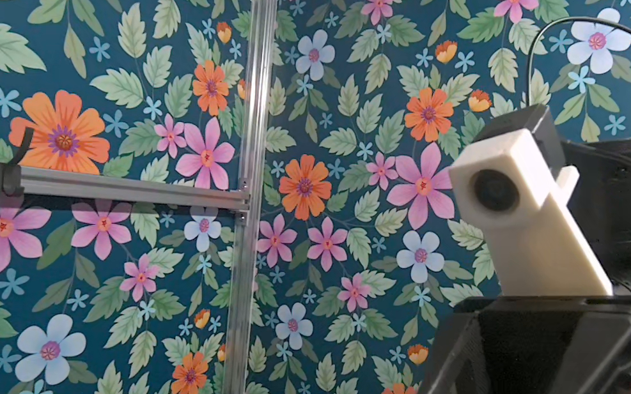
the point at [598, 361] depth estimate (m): 0.130
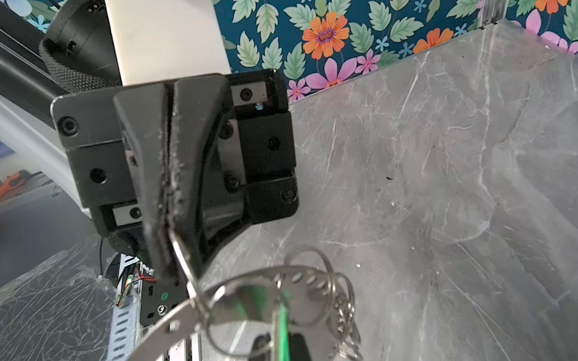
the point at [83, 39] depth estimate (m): 0.185
